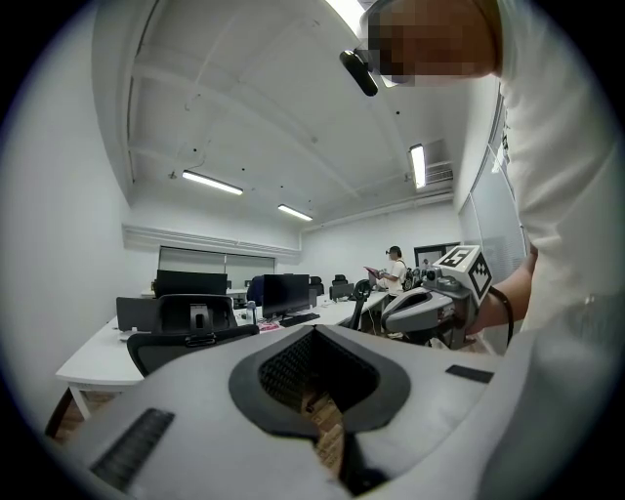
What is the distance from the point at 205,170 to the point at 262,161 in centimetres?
142.8

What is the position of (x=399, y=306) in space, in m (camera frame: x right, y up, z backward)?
(0.142, -0.094, -0.216)

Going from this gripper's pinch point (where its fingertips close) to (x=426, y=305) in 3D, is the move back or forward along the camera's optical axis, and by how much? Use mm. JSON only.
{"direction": "forward", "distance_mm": 71}

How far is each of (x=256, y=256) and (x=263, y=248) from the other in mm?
607

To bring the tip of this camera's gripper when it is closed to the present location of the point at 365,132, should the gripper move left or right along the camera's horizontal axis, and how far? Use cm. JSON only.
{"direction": "right", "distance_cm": 94.0}

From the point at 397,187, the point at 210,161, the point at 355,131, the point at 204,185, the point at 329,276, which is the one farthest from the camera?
the point at 329,276

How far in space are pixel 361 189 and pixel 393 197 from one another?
0.955 m

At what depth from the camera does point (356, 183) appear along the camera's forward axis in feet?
12.327

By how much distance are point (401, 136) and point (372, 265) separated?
3363mm

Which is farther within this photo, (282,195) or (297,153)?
(282,195)

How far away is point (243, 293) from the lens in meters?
3.794

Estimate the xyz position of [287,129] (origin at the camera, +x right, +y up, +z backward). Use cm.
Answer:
(-46.3, 207.6, -208.9)

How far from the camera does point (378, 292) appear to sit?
3.397 m

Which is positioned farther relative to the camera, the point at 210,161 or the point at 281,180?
the point at 281,180

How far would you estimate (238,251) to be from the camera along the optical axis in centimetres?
435.4

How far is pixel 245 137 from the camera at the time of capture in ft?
7.045

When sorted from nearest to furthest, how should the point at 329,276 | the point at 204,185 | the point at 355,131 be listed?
1. the point at 355,131
2. the point at 204,185
3. the point at 329,276

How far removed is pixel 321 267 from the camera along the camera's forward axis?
17.185 feet

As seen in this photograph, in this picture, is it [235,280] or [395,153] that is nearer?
[395,153]

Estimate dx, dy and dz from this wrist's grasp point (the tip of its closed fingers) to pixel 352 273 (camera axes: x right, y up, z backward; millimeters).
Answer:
(1179, -706, -4436)

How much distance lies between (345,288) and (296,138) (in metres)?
2.874

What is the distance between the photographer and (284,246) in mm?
5304

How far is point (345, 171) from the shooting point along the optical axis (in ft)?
10.882

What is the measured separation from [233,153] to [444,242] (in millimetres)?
5383

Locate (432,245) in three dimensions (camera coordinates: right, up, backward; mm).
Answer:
(3113, 118, -3294)

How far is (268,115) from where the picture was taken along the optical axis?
5.903 ft

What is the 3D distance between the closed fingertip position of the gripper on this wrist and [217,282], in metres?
1.505
